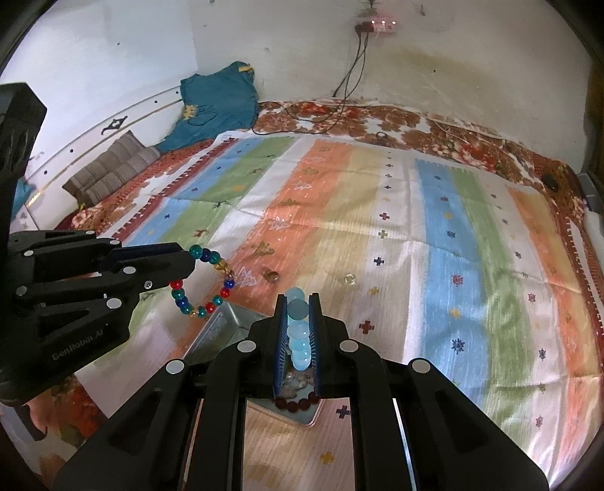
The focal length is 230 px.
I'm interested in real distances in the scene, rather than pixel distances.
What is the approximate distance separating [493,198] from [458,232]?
0.256m

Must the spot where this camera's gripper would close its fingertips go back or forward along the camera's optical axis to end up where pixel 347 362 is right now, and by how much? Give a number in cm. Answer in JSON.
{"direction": "back", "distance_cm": 5.8}

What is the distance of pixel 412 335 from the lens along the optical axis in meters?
0.256

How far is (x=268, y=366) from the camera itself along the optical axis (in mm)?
70

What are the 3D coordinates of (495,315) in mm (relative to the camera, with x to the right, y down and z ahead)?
(304, 108, 257)

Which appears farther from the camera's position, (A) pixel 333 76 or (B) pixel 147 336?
(A) pixel 333 76

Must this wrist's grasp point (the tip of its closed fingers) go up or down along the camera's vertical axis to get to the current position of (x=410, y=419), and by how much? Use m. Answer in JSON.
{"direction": "down", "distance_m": 0.016}

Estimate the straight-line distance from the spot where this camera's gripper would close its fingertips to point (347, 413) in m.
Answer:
0.165

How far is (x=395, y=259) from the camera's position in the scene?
34.9 cm

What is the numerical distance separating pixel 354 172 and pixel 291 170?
15.6 centimetres

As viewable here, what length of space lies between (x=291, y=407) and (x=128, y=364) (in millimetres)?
233

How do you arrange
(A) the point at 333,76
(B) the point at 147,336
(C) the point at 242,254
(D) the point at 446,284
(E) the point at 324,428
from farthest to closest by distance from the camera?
(A) the point at 333,76 > (C) the point at 242,254 > (D) the point at 446,284 > (B) the point at 147,336 > (E) the point at 324,428

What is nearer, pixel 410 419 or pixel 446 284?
pixel 410 419

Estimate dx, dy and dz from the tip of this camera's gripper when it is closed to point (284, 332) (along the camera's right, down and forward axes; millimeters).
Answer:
(-9, 0, -34)

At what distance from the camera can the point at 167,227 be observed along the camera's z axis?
0.441 m

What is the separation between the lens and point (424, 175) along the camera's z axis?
21.20 inches

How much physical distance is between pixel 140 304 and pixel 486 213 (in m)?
0.737

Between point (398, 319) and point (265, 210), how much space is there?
0.318m

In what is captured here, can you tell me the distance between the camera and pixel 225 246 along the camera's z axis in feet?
1.280

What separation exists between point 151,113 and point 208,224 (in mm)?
878

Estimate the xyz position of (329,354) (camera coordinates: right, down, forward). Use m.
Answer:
(0.010, 0.038, 0.077)

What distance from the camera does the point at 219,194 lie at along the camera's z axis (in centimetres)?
50.9

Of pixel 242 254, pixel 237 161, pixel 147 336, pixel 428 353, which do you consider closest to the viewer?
pixel 428 353

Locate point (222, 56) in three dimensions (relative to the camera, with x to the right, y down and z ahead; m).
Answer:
(-0.417, -1.011, 0.869)

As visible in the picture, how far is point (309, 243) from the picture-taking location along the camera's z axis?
39.1cm

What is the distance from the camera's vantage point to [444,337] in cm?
25.1

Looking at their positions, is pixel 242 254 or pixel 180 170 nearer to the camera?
pixel 242 254
